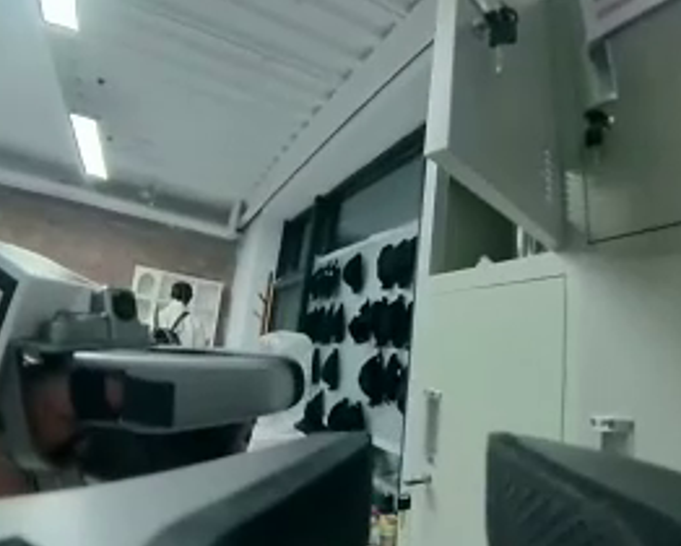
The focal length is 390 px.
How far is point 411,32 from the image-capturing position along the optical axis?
1.729 meters

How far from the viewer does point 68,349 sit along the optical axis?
177mm

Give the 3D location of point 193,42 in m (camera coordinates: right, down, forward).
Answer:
(-0.944, -1.365, 2.171)

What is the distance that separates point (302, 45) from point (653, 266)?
2.284 metres

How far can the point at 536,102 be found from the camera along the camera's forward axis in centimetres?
36.5

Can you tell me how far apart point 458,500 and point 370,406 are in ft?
5.967

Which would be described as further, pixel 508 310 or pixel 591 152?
pixel 508 310

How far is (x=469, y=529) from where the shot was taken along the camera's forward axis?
44.3 cm

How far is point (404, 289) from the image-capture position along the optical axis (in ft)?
6.959

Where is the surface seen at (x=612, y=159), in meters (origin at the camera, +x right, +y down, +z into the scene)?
(0.290, -0.122, 0.348)

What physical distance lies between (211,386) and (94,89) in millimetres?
3521

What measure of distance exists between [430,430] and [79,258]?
4.986 meters

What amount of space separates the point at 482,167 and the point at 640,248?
19.6 cm

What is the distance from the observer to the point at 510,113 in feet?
1.020

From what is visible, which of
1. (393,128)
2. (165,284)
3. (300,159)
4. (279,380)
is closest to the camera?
(279,380)

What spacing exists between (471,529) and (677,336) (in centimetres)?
35.0

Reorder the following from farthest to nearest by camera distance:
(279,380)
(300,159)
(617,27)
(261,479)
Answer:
(300,159) → (617,27) → (279,380) → (261,479)

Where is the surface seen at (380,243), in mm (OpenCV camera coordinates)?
(248, -185, 2442)

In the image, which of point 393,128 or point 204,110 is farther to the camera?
point 204,110

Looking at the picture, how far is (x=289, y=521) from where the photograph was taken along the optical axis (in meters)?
0.070

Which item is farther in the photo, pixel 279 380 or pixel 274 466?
pixel 279 380

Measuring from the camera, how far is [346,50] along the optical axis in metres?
2.080

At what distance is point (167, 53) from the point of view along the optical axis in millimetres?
2286
